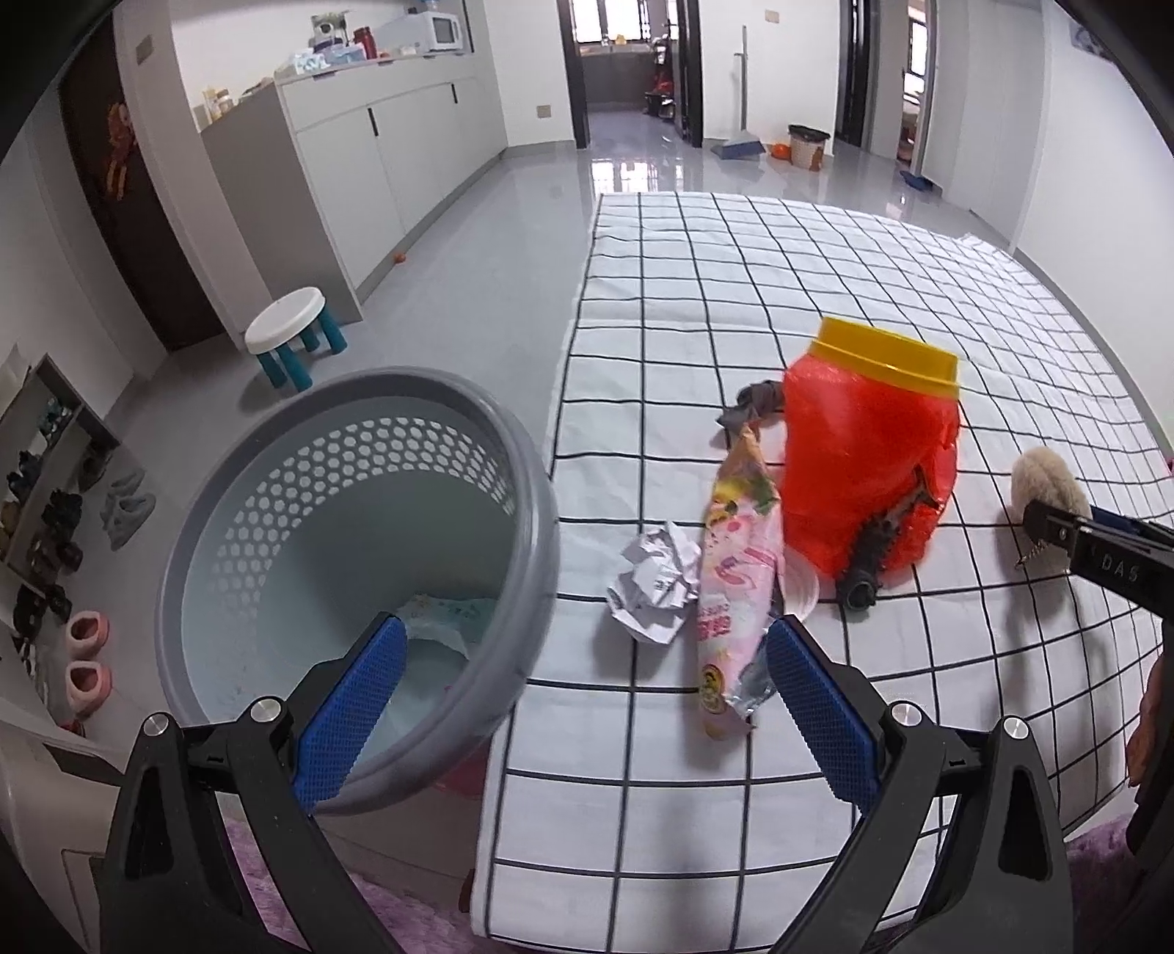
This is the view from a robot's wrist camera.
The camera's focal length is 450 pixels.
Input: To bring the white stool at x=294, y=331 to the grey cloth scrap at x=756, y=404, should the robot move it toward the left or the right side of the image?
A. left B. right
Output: B.
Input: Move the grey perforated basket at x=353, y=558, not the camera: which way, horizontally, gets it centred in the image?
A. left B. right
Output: B.
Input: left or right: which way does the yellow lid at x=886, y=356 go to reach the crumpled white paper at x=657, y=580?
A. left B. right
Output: A.
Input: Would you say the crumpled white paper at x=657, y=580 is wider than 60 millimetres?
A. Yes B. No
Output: B.
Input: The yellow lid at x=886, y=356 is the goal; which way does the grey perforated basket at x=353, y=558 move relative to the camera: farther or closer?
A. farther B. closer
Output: B.
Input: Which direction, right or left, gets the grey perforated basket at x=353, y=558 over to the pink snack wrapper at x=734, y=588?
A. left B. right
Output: B.
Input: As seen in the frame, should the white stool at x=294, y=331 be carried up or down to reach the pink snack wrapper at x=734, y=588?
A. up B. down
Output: B.
